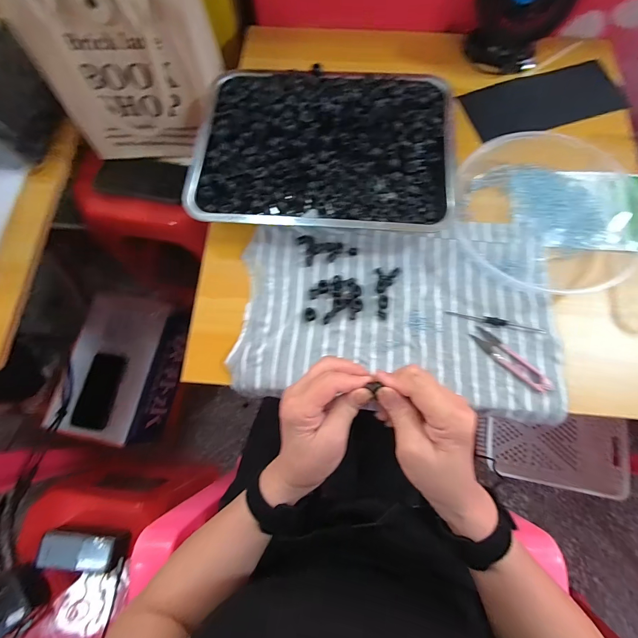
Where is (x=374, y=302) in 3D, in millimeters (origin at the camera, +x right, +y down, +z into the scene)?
(70, -21, 419)

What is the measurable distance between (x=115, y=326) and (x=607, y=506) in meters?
1.270

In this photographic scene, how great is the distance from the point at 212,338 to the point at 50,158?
0.424 metres

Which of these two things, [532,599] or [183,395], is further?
[183,395]

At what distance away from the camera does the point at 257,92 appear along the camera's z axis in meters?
0.460

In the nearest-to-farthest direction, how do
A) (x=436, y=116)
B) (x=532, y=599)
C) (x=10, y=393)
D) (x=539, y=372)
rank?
(x=532, y=599) → (x=539, y=372) → (x=436, y=116) → (x=10, y=393)

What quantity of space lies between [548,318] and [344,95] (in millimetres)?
385

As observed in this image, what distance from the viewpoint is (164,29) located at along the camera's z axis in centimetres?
41.9

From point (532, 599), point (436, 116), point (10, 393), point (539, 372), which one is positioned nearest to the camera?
point (532, 599)

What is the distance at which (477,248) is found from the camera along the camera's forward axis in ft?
1.432

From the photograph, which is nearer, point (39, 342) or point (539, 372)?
point (539, 372)

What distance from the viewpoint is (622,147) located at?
491 millimetres

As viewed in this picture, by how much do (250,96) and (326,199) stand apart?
0.587ft

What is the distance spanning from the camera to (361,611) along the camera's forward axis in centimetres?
38.2

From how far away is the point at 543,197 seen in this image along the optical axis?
0.448 meters

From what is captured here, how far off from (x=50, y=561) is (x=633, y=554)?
4.024 feet

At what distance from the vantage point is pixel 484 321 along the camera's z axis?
1.350 feet

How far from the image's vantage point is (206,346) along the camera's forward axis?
43.4 cm

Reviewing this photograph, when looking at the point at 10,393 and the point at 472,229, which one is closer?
the point at 472,229

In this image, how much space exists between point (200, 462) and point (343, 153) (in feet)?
2.670

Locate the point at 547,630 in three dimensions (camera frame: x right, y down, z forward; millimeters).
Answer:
(179, 244, 260)

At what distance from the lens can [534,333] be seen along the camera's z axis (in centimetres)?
40.1

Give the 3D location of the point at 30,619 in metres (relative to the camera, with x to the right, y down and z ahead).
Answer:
(-0.477, 0.496, 0.549)
